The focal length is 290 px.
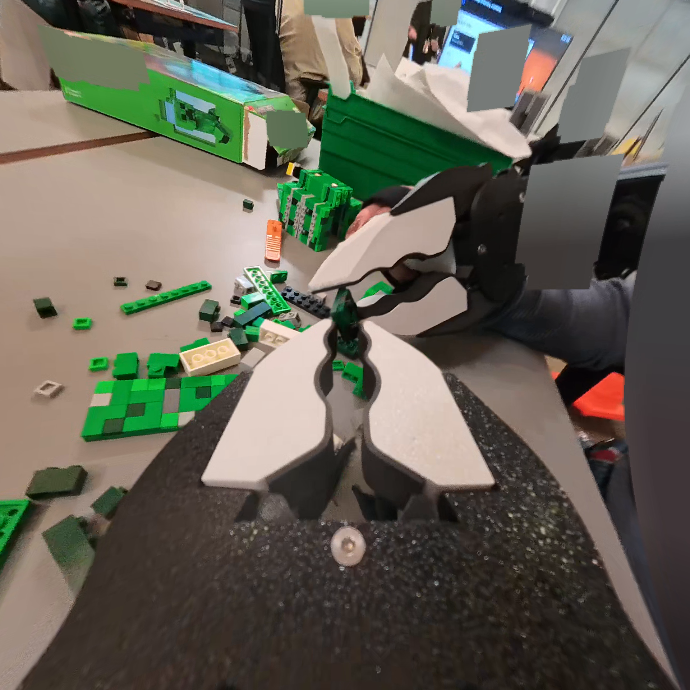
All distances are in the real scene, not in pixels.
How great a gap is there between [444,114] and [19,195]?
46.0 cm

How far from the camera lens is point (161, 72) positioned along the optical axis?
384 millimetres

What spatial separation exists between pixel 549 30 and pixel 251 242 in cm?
617.5

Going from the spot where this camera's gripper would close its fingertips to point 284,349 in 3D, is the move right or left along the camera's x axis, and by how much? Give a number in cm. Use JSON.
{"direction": "left", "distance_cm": 2.2}

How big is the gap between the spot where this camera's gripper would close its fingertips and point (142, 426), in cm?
11.6

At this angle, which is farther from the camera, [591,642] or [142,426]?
[142,426]

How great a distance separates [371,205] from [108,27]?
2786mm

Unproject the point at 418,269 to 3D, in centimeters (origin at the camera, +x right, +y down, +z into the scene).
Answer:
(5.1, -5.3, 20.2)

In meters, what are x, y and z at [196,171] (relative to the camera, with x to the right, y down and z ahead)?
(-0.199, -0.232, 0.389)

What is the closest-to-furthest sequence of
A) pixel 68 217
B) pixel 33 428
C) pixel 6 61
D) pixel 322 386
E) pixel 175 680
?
pixel 175 680 → pixel 322 386 → pixel 33 428 → pixel 68 217 → pixel 6 61

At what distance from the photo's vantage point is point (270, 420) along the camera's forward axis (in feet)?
0.26

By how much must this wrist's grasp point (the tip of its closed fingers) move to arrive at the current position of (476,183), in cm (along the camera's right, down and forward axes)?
(7.4, -8.2, 2.0)

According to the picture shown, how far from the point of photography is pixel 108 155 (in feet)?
1.15

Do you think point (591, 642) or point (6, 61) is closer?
point (591, 642)

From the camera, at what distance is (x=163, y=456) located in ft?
0.22

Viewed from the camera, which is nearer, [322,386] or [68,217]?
[322,386]

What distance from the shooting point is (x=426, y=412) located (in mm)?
81

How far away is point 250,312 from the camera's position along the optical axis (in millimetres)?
226

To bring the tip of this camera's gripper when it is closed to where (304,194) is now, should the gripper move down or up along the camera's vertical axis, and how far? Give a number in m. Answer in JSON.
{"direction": "up", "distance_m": 0.154}

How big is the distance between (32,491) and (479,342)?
0.33m

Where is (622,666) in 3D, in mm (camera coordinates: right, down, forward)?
(39, 45, 41)

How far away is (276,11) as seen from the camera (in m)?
1.37

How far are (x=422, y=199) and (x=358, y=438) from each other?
0.14 meters

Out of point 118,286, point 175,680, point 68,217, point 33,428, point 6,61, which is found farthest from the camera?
point 6,61

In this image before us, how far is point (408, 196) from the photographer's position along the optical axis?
14.9 centimetres

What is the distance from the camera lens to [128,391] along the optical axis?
159 mm
